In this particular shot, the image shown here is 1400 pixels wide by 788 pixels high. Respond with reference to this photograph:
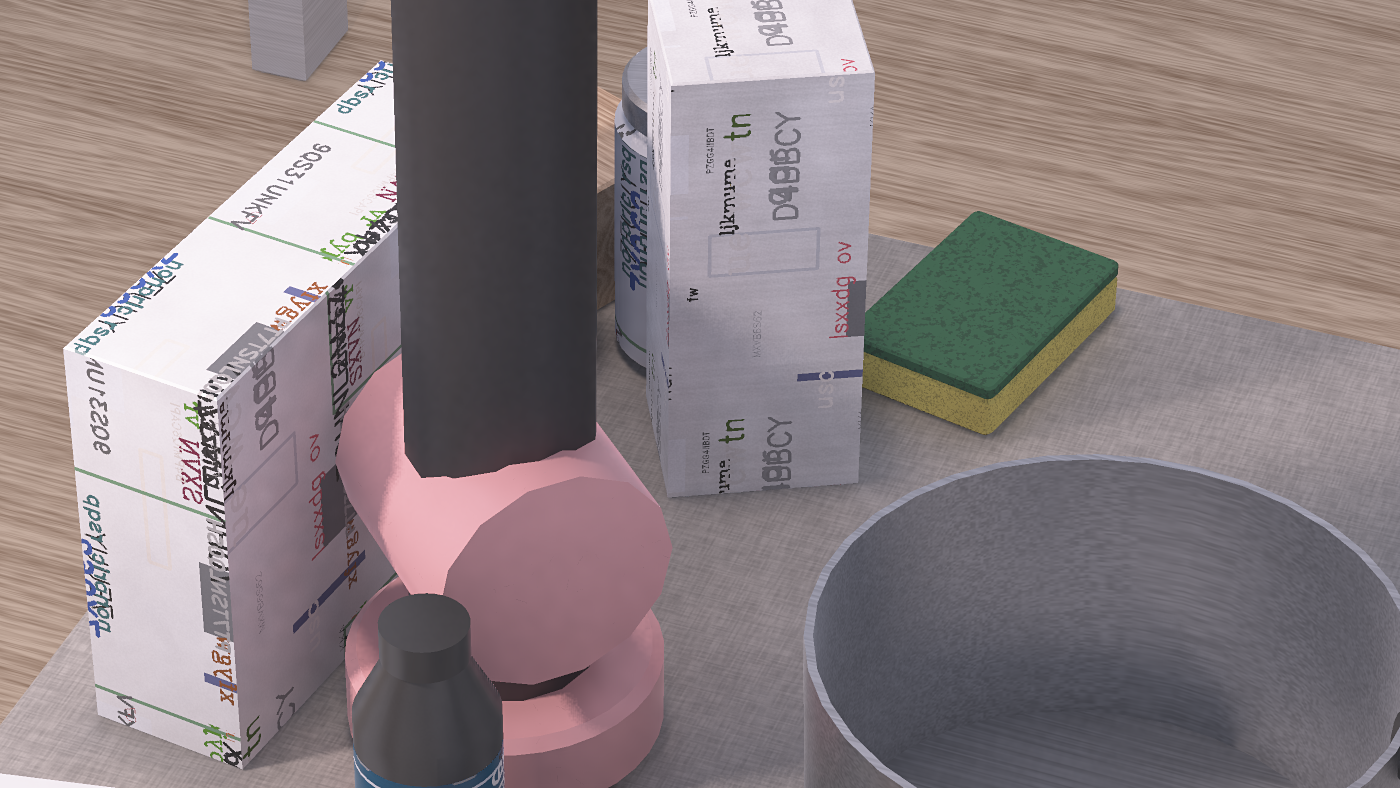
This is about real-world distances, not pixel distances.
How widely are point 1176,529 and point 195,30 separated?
2.177 metres

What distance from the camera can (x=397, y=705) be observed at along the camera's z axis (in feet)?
4.643

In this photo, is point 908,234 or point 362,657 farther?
point 908,234

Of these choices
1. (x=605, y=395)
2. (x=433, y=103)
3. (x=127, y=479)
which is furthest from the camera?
(x=605, y=395)

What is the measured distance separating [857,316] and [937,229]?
174.6cm

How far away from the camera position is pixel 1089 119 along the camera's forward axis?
348.6 cm

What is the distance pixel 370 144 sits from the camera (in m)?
1.559

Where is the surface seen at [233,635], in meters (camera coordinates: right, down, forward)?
(-0.160, 0.083, 1.499)

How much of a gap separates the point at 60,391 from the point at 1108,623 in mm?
1758

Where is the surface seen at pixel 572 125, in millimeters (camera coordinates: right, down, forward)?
(-40, -85, 1385)

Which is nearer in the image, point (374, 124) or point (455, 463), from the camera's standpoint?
point (455, 463)

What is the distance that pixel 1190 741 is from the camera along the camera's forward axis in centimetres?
154.8

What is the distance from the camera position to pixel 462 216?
54.89 inches

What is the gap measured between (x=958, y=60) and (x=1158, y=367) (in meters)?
1.840

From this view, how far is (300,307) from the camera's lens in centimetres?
148.0

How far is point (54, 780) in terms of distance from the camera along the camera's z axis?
147.3cm

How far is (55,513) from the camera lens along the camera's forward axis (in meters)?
3.070

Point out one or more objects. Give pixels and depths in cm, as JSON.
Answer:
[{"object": "sponge", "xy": [984, 321], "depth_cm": 171.4}, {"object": "box", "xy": [239, 442], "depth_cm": 146.1}]
